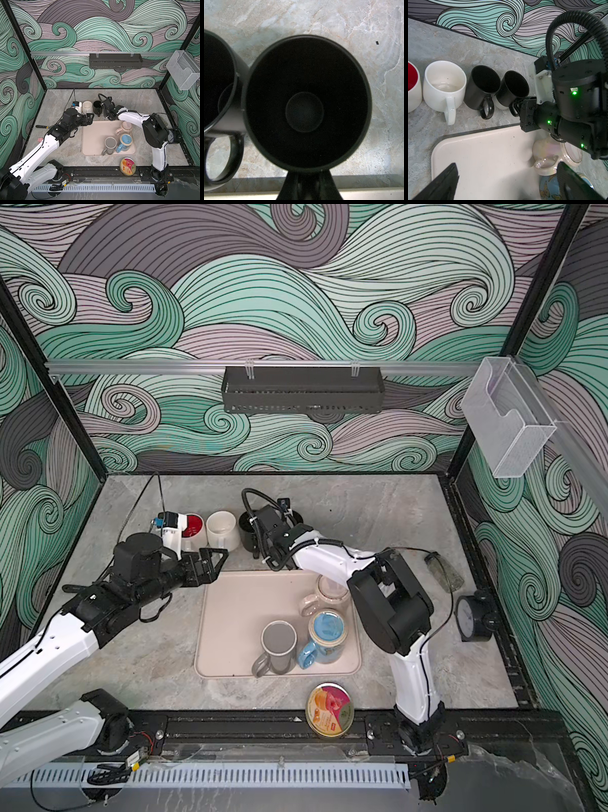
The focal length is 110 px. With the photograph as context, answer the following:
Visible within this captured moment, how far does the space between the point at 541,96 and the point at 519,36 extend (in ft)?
1.533

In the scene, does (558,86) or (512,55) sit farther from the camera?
(512,55)

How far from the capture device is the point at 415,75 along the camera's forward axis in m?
0.226

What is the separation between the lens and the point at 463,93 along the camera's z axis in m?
0.261

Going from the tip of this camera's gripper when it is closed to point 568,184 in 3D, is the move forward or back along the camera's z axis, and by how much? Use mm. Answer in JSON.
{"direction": "back", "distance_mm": 18}

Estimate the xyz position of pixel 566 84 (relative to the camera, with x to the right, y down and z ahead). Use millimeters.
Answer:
(65, -16, 126)

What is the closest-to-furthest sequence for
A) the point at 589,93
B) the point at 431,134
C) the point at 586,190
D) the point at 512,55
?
1. the point at 586,190
2. the point at 589,93
3. the point at 431,134
4. the point at 512,55

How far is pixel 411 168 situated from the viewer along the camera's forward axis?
0.697ft

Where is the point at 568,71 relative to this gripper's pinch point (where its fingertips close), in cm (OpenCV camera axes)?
(7.6, -8.6, 4.7)

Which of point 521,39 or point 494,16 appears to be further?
point 521,39

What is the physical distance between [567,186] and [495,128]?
0.278m

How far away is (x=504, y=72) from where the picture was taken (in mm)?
482

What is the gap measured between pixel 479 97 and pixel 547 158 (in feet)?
0.814

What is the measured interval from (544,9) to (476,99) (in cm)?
49.9

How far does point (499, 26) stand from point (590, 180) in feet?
2.376

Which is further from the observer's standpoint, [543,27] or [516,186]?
[543,27]

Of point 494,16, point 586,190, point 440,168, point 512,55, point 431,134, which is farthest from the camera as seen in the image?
point 512,55

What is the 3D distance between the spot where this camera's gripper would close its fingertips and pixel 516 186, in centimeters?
26.2

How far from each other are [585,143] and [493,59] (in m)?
0.429

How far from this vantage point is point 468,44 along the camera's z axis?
0.447m

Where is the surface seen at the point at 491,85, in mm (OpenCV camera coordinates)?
(-48, -38, 327)

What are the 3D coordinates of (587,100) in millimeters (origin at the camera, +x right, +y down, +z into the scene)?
(88, 0, 125)

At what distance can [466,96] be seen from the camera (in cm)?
30.1

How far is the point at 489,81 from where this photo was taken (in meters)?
0.328

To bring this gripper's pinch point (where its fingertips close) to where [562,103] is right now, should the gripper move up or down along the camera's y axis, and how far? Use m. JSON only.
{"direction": "up", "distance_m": 0.049}

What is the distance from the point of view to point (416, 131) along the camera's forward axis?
0.243 metres

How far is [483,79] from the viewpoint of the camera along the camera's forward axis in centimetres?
32.8
